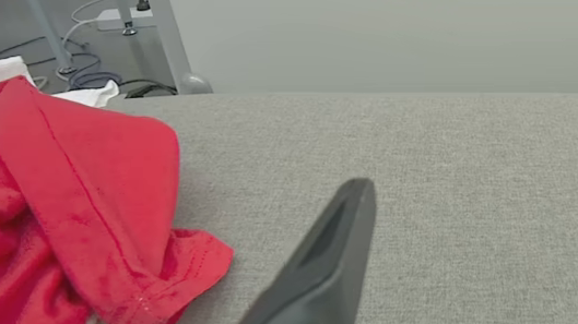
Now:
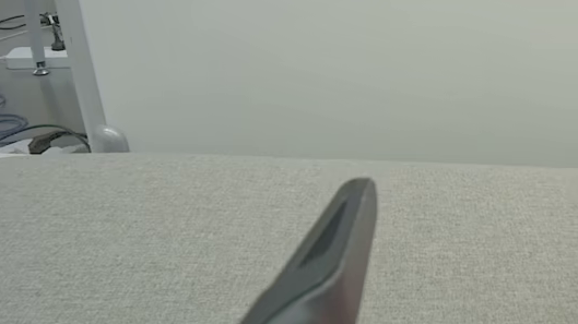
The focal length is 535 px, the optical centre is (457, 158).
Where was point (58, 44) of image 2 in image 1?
[142, 4]
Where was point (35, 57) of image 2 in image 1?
[123, 18]
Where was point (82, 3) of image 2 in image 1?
out of view
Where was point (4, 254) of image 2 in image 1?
hidden
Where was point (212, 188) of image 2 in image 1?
[292, 121]
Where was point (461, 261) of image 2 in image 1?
[536, 183]
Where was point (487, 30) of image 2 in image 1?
out of view
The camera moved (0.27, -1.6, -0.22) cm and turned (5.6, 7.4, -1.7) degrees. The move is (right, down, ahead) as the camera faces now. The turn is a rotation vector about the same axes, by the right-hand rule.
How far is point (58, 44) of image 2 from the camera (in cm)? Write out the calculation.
Match in image 1: (142, 4)
Lens distortion: too large to triangulate
Depth by eye ≈ 144.8 cm
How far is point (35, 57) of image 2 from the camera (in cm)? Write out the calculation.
Match in image 1: (123, 18)
Lens distortion: too large to triangulate
Depth by eye ≈ 138.4 cm
